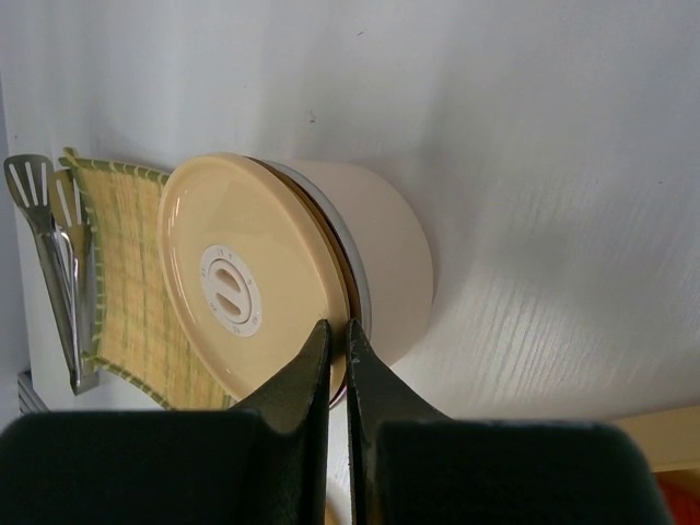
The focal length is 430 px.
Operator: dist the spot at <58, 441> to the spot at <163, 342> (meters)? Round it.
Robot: 0.37
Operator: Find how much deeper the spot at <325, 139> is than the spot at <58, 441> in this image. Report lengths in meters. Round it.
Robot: 0.19
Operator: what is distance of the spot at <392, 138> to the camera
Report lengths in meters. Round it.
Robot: 0.20
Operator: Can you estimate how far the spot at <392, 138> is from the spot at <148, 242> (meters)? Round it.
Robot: 0.24
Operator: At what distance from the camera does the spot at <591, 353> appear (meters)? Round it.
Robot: 0.17
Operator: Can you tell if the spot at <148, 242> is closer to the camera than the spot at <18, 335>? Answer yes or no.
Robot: Yes
